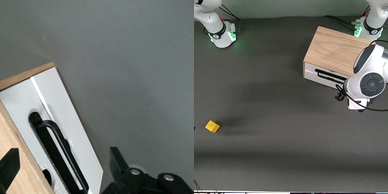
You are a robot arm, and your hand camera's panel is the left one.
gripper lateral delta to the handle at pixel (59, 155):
left 1.6 centimeters
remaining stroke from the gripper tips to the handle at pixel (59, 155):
10.4 centimeters
